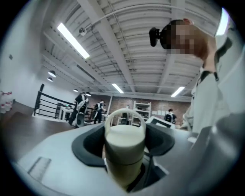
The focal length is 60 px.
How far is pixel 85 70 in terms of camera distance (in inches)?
94.94

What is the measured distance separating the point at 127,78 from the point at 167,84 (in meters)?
2.263

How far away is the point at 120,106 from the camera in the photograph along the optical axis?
4.402 m

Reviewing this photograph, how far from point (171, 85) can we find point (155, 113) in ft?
6.696

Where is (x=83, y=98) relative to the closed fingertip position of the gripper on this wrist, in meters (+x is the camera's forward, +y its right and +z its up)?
(1.647, -1.347, -0.029)

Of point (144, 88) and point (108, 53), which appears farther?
point (144, 88)

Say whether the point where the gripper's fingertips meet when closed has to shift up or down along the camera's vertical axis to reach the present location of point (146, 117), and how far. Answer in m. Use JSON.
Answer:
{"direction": "down", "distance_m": 1.214}

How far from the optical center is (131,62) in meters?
2.025

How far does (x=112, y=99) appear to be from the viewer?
15.862 ft

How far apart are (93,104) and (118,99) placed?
251.3cm

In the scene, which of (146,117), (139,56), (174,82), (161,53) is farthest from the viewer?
(146,117)

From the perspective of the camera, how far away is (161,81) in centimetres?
233.5

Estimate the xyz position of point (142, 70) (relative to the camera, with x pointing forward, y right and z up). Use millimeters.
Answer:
(2269, 847, 1126)

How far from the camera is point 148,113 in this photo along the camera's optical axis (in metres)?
3.315

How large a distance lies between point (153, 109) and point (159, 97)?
0.953 metres

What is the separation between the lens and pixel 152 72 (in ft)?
7.360

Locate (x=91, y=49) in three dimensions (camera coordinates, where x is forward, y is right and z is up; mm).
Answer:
(1623, -1140, 1715)

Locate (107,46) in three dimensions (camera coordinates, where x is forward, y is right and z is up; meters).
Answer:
(1.185, -0.385, 1.290)

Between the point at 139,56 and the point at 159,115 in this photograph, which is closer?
the point at 139,56

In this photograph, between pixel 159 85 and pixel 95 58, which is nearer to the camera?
pixel 95 58

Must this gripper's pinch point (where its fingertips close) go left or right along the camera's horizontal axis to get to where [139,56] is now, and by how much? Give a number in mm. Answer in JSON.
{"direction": "right", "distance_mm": 554}

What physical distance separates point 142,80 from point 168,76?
4.230 ft

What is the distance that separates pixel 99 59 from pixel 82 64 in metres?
0.895

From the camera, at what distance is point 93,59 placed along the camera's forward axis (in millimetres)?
2134

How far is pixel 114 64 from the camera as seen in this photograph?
2.254 metres

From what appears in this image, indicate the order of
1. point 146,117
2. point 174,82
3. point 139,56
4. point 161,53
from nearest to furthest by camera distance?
1. point 161,53
2. point 139,56
3. point 174,82
4. point 146,117

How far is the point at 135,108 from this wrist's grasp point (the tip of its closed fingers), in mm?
3758
